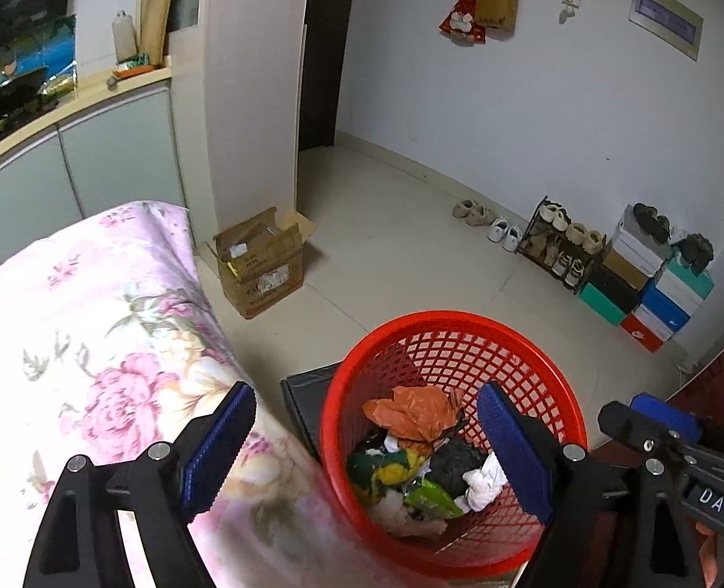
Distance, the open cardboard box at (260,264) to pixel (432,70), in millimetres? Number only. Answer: 1506
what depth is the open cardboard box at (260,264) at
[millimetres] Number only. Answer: 951
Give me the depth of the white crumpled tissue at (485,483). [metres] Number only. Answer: 0.246
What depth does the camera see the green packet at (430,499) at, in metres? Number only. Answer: 0.232
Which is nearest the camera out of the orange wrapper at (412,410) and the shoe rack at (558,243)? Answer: orange wrapper
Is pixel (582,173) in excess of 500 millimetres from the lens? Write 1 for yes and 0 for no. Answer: 1
